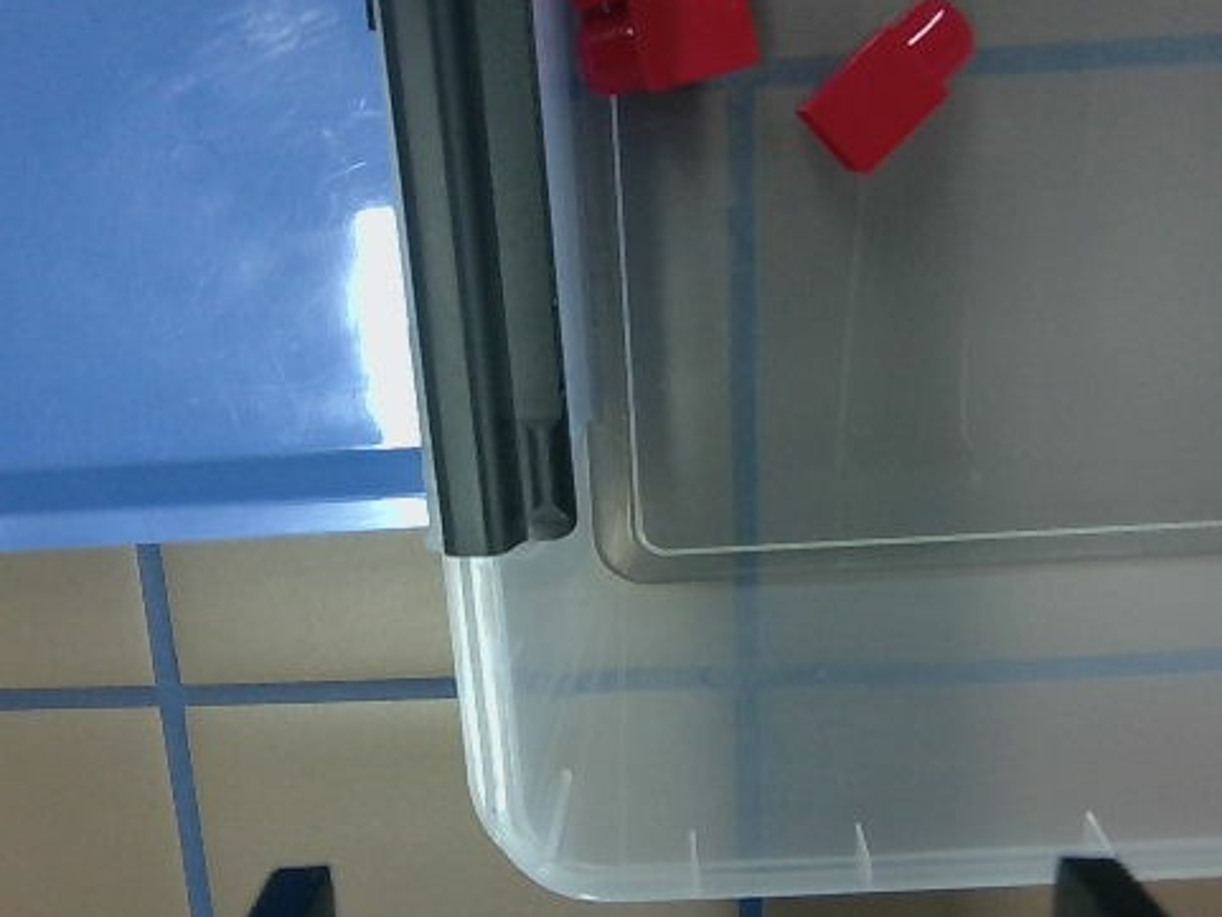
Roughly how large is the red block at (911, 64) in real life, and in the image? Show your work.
Physical span ≈ 6.0 cm
Opposite edges: (828, 147), (961, 15)
Apparent span = sqrt((961 - 828)^2 + (147 - 15)^2) = 187 px
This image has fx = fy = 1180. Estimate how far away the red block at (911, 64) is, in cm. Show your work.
Distance = focal length * physical span / apparent span = 1180 * 6.0 / 187 = 37.9 cm
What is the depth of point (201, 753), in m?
0.499
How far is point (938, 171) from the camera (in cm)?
42.6
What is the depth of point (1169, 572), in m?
0.462
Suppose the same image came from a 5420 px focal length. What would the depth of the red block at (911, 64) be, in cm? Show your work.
Distance = focal length * physical span / apparent span = 5420 * 6.0 / 187 = 173.9 cm
